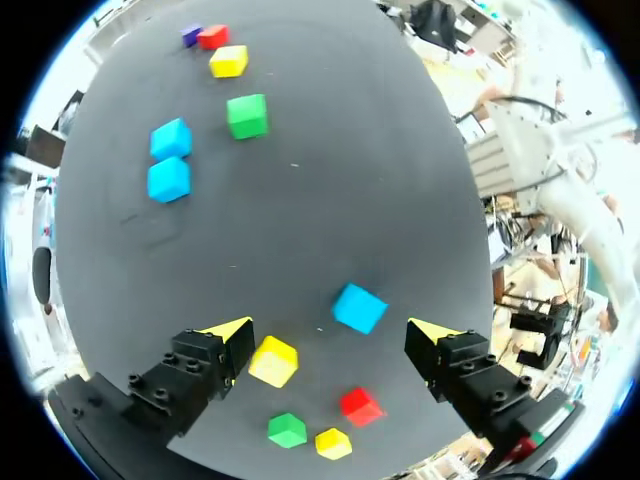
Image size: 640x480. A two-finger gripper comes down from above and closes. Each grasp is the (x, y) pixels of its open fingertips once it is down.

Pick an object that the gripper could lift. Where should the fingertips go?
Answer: [[223, 128], [277, 116]]

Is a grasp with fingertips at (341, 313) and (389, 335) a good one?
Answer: No

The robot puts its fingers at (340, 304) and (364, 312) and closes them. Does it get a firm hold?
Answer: No

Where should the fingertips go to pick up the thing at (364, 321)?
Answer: [[336, 333], [376, 276]]

